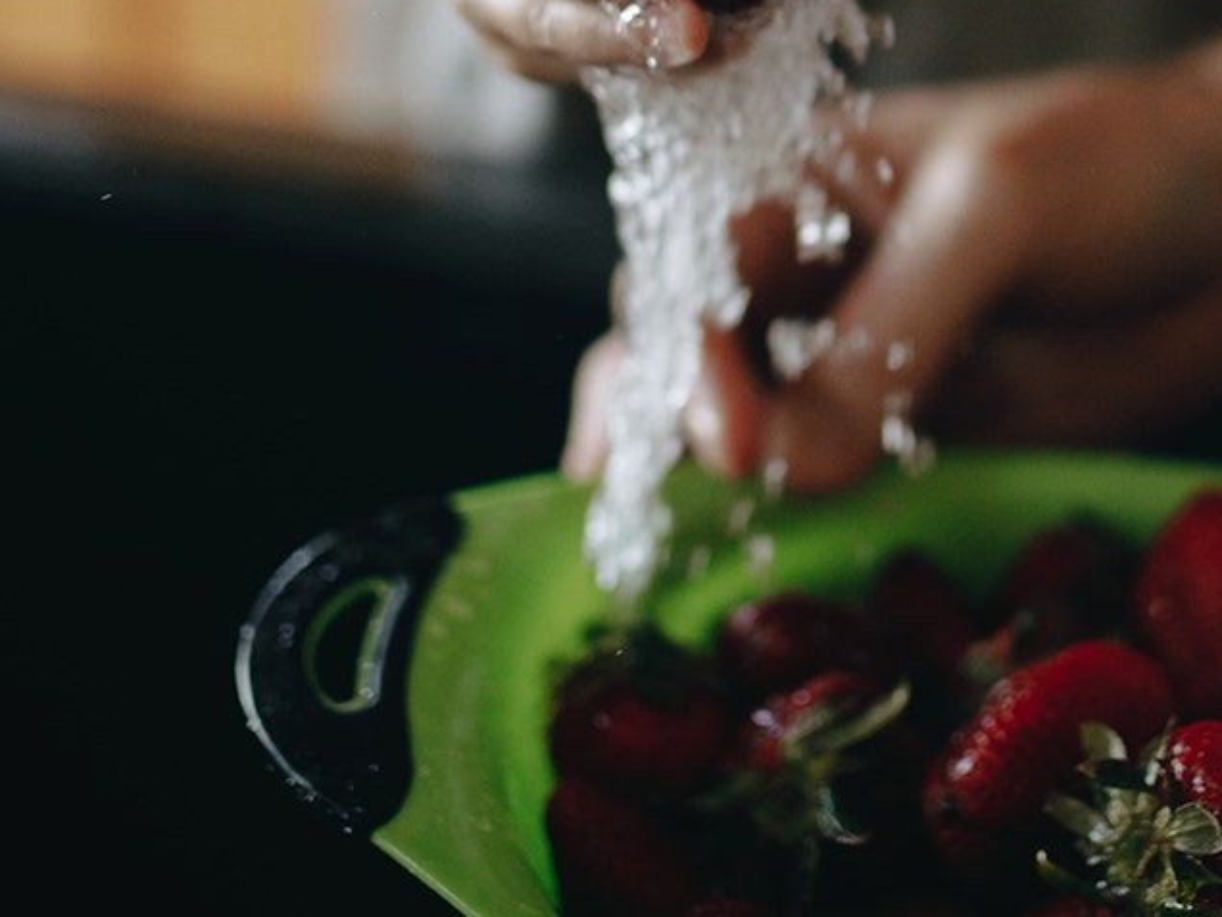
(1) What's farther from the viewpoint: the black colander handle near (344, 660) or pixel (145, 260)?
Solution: pixel (145, 260)
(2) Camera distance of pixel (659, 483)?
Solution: around 52 cm
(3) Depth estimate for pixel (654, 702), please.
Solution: around 46 cm
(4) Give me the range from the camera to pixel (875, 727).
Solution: around 44 cm
